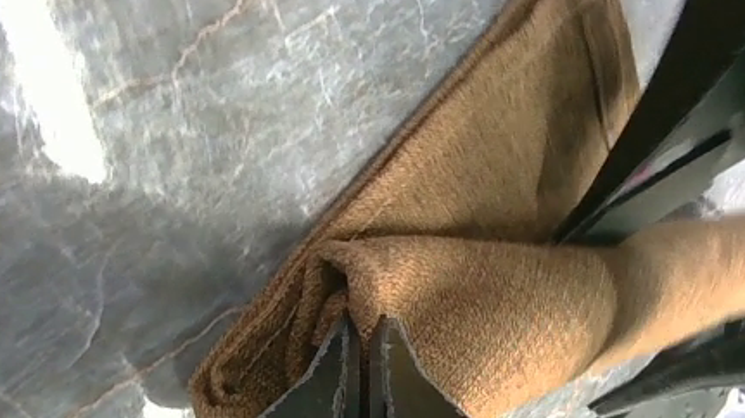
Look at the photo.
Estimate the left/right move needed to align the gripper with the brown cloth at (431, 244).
right 0.6 inches

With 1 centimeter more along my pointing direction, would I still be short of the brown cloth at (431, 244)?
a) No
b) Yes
b

